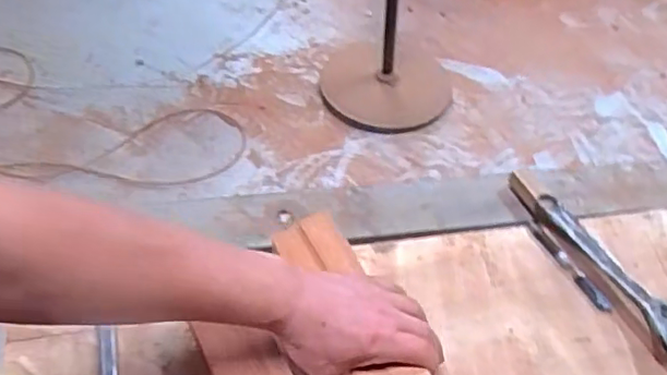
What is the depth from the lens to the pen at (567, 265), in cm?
71.9
